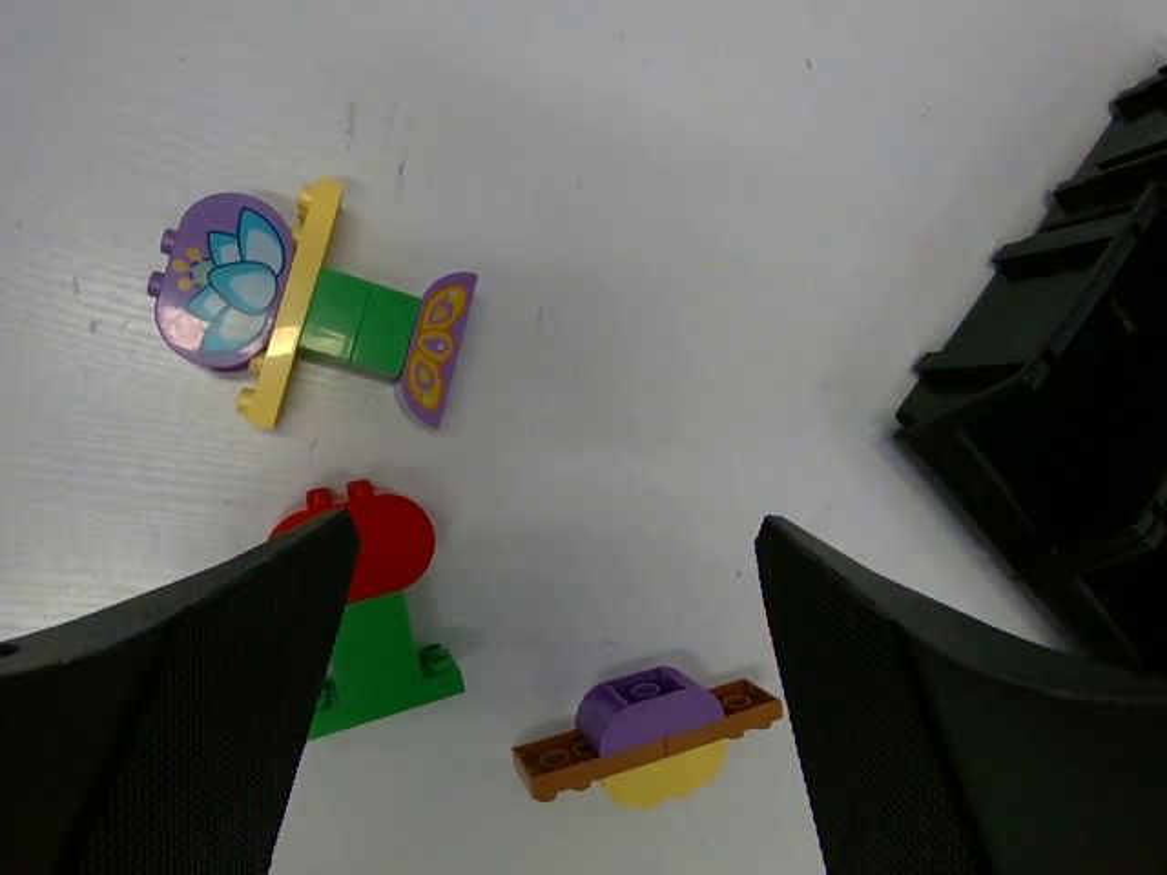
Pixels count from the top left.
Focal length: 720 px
Question: The green brick @ x=338, y=305 is how far from the camera?
a: 0.175m
b: 0.266m
Answer: b

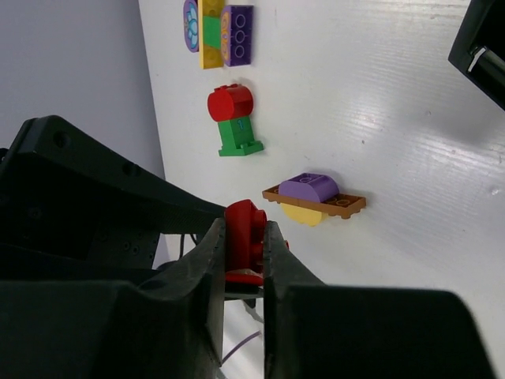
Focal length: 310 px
Question: The green lego @ x=237, y=136 is how far from the camera?
a: 0.203m
b: 0.402m
Answer: b

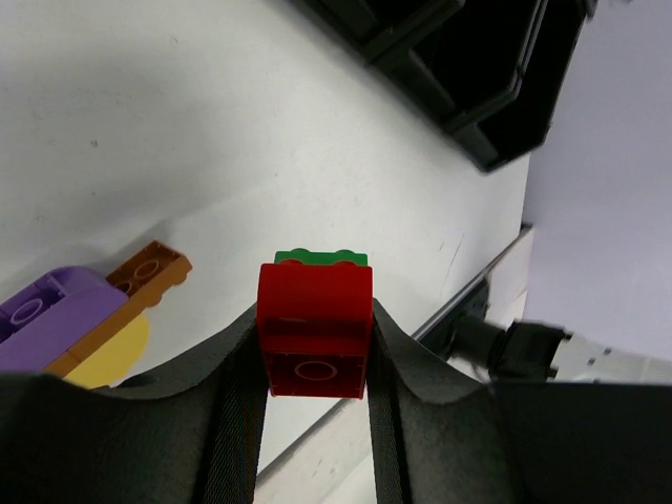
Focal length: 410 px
Question: The red lego is how far from the camera?
a: 0.109m
b: 0.071m
Answer: a

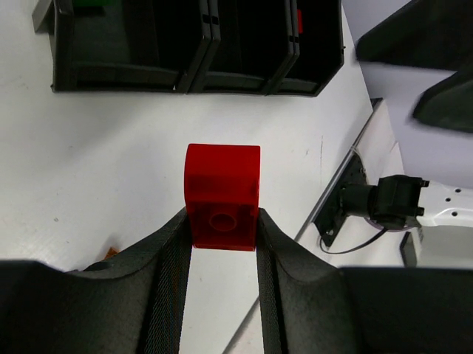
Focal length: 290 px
Question: The red square plastic brick is how far from the camera?
a: 0.238m
b: 0.119m
Answer: b

